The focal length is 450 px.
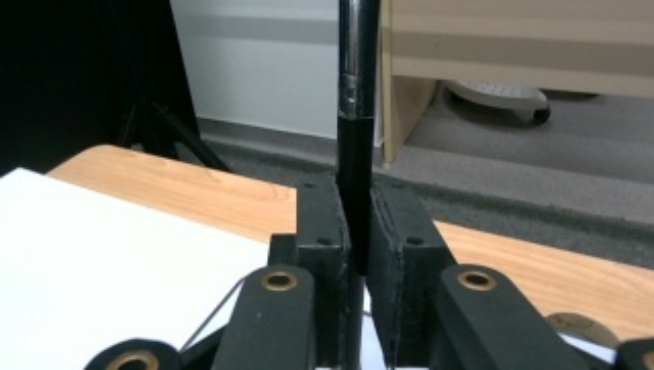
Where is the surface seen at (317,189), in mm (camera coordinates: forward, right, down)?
(101, -2, 1)

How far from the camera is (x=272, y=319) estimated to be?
0.199ft

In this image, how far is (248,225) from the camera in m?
0.39

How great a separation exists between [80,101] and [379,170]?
973 millimetres

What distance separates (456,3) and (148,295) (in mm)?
1136

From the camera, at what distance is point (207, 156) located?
151.7 centimetres

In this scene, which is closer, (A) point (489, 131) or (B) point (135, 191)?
(B) point (135, 191)

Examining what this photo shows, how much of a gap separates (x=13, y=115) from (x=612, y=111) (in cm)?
203.0

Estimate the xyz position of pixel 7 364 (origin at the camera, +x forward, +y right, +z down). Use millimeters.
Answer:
(273, -203, 114)

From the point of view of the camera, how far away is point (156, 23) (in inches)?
52.24

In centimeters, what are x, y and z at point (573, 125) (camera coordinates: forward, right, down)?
(168.2, 91.9, -22.1)

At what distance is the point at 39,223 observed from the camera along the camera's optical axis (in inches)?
15.42

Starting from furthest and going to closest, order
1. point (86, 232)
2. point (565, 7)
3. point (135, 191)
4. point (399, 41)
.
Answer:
point (399, 41) → point (565, 7) → point (135, 191) → point (86, 232)

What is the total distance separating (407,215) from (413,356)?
0.03m

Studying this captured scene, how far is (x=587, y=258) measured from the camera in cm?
33.4

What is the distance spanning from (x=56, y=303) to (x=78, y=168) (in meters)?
0.24

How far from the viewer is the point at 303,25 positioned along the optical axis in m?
1.38

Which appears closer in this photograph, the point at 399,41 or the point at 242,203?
the point at 242,203

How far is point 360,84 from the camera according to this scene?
0.293ft

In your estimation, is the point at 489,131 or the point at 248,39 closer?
the point at 248,39

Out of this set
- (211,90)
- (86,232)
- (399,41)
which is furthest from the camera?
(211,90)

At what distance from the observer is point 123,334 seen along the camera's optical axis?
0.938 ft

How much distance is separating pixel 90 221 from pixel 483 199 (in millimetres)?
1200
